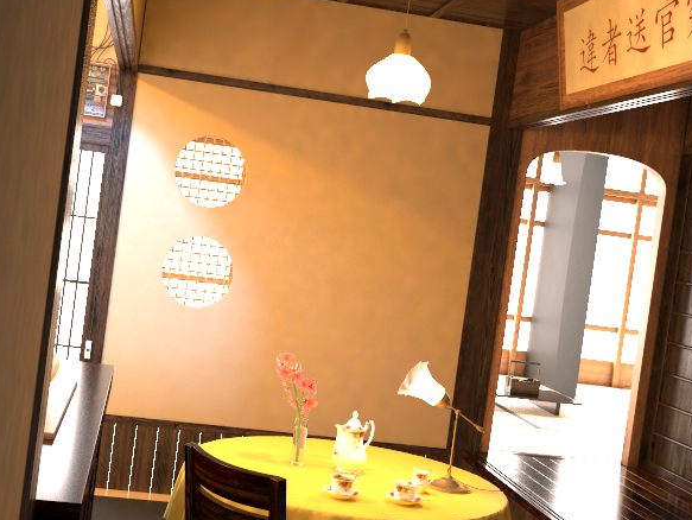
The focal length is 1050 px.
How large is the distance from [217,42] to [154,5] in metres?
0.42

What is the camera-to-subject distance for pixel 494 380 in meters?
6.55

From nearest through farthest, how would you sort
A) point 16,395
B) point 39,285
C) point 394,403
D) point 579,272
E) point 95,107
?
point 16,395
point 39,285
point 95,107
point 394,403
point 579,272

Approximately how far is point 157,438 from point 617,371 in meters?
6.38

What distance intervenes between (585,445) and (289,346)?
2.37m

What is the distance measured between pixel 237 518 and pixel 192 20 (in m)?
3.77

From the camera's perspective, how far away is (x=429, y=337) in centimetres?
646

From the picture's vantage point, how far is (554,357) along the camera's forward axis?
33.8 ft

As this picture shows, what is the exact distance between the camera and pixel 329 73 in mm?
6272

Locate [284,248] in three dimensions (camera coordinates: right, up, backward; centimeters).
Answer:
(-37, 7, -627)

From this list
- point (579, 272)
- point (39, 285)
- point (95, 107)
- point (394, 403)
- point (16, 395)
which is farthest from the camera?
point (579, 272)

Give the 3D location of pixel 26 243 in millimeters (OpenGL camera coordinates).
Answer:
(-520, 26, -1695)

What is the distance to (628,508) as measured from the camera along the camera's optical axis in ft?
18.2

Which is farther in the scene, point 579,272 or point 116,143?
point 579,272

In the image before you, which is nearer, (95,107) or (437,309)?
(95,107)

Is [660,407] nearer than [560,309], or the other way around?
[660,407]

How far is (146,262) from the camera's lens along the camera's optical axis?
6.13 m

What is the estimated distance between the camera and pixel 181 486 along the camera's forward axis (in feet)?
13.5

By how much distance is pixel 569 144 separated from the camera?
21.6 feet

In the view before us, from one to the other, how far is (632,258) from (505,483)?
19.5ft

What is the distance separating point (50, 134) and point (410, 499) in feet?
8.16

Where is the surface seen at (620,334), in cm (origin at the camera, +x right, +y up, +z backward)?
(288, -78, -1116)

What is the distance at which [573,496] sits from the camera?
5.66m
